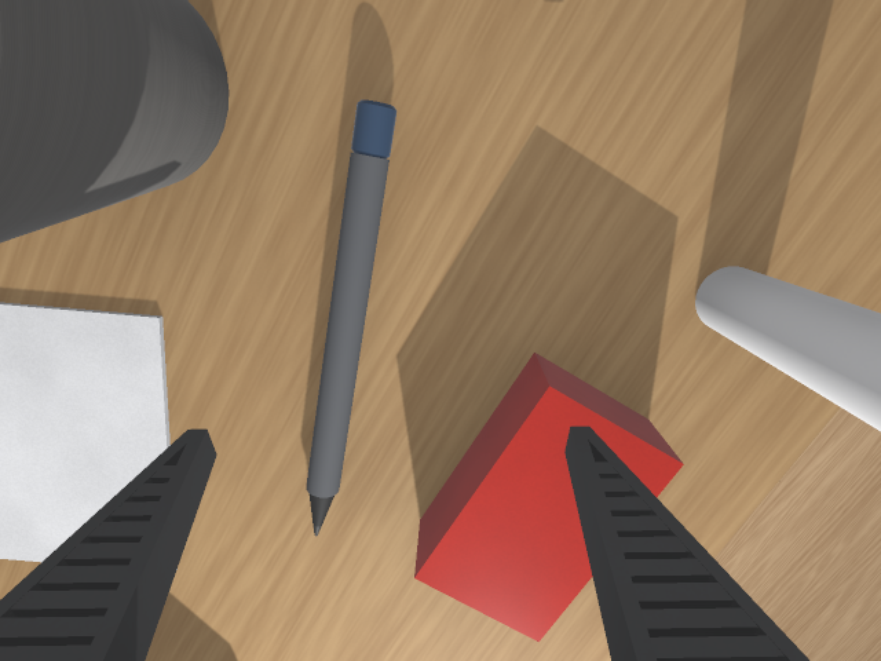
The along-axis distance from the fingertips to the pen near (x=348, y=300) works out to 4.5 centimetres.
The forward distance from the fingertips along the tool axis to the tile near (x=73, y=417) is 4.0 centimetres.
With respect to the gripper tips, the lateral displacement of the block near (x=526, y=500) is 3.6 centimetres to the right.
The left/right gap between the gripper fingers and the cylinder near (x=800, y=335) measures 8.9 centimetres to the right.
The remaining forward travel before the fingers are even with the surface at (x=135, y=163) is 2.3 centimetres.
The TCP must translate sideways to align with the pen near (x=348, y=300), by 1.4 centimetres to the left.
